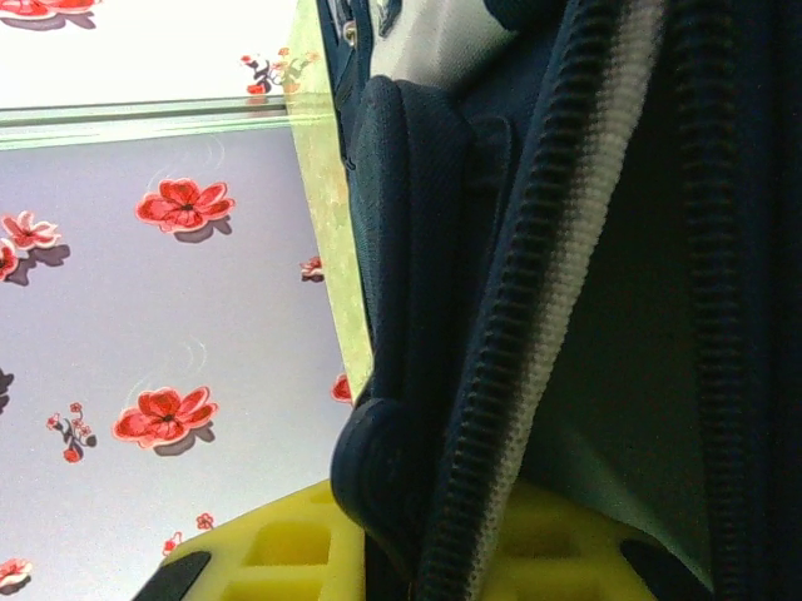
[INFO] the backpack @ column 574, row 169 offset from fingertips: Right: 0.02 meters, then up: 0.06 meters, then back: 0.02 meters
